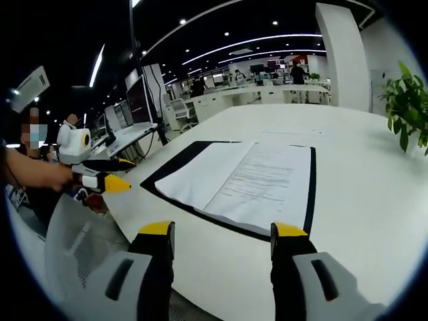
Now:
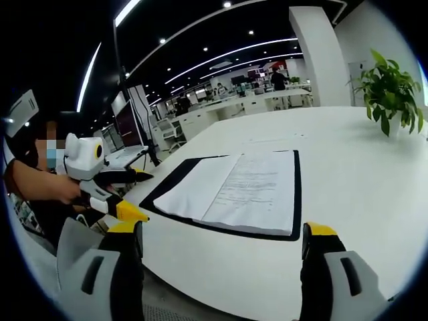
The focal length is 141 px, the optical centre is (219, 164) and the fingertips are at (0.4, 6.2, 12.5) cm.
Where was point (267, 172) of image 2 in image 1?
[281, 167]
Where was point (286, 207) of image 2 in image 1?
[297, 209]
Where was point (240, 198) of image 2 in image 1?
[248, 192]
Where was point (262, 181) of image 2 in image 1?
[274, 176]
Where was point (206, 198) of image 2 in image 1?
[211, 186]
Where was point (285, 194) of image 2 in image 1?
[298, 194]
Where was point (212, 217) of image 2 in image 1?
[215, 208]
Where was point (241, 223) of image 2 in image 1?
[247, 221]
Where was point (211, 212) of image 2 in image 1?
[215, 203]
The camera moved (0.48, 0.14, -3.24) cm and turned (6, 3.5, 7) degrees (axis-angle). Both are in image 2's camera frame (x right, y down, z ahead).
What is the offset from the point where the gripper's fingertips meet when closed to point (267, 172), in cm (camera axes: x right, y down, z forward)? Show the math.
Match in image 1: (281, 167)
Lens distortion: small
With the camera's turn undone = (281, 167) rotated by (-6, -3.5, -7) degrees = (272, 175)
Shift in x = 272 - 267 = 5 px, too small to triangulate
Depth by eye ≈ 35.4 cm
Right of the camera ≈ 12.5 cm
Down from the camera ≈ 2.3 cm
Offset = (right, down, depth) - fingertips = (12.5, 2.3, 35.4) - (0.4, 6.2, 12.5) = (12.1, -3.9, 22.9) cm
Between the fingers? no
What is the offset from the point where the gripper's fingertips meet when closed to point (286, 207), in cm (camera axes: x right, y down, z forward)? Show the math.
Match in image 1: (297, 209)
Lens distortion: too large to triangulate
Depth by eye ≈ 23.9 cm
Right of the camera ≈ 12.6 cm
Down from the camera ≈ 8.2 cm
Offset = (right, down, depth) - fingertips = (12.6, 8.2, 23.9) - (0.4, 6.2, 12.5) = (12.2, 2.0, 11.4) cm
Between the fingers? no
